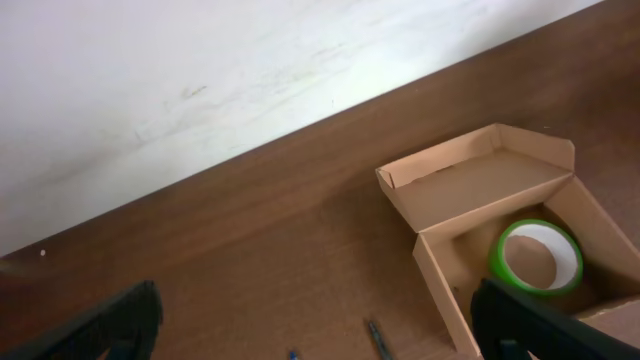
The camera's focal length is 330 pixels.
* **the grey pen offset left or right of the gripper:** Right 0.07 metres
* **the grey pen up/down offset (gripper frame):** Down 0.30 metres
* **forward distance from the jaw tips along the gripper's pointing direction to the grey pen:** 0.23 metres
